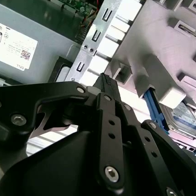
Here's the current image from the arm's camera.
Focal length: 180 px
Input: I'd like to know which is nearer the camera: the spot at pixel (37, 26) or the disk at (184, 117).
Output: spot at pixel (37, 26)
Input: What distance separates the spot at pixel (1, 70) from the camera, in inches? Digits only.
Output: 8.4
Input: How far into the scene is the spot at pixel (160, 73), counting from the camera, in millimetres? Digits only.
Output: 291
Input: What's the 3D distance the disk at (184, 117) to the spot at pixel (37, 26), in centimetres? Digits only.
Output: 27.1
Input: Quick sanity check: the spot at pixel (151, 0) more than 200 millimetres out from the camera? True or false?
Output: True.
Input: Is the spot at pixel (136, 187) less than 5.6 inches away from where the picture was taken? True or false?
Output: True.
